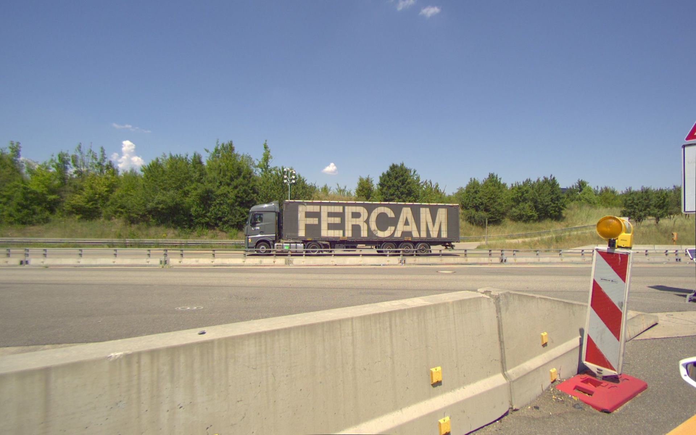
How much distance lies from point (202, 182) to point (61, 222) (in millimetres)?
14135

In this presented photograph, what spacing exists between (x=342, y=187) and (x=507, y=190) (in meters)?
27.8

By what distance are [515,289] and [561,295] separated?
1228 mm

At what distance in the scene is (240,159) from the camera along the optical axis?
4159 cm

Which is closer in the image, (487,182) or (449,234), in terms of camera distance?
(449,234)

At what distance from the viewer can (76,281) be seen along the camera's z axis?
9618 millimetres

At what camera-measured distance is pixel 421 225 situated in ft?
91.2

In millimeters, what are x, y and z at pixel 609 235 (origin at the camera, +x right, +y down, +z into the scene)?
(31599, 1842, 43606)

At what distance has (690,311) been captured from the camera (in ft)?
20.3

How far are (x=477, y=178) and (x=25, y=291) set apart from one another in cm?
6015

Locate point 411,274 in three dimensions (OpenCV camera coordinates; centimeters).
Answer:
(215, 184, 1258)

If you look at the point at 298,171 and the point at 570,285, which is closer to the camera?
the point at 570,285

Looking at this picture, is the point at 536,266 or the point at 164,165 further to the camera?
the point at 164,165

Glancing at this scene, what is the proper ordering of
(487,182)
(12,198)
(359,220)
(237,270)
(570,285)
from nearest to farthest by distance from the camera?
(570,285)
(237,270)
(359,220)
(12,198)
(487,182)

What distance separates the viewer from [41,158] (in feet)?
132

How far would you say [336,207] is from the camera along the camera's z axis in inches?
1055

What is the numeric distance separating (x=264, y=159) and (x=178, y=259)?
37.9 metres

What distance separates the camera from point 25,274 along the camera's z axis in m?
11.4

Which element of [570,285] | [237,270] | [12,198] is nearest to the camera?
[570,285]

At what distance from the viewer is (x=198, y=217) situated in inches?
1511

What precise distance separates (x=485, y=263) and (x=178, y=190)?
3281 centimetres

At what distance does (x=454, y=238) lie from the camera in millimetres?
28700

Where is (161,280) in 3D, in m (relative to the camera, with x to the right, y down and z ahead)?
(-5.20, 1.60, 9.82)
